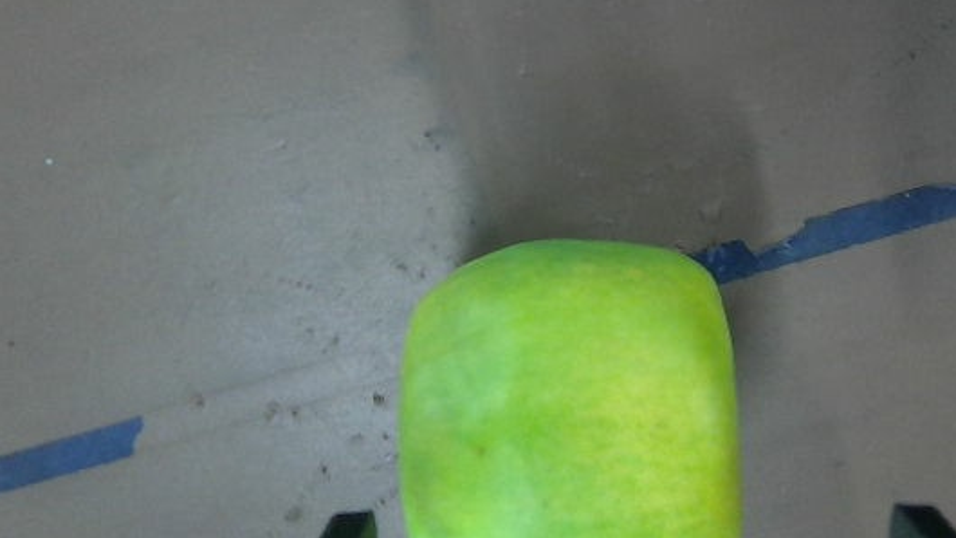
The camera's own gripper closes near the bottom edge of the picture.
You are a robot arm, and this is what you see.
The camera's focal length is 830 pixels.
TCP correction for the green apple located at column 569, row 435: 0.012 metres to the left / 0.023 metres up.
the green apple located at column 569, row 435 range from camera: 0.146 metres.
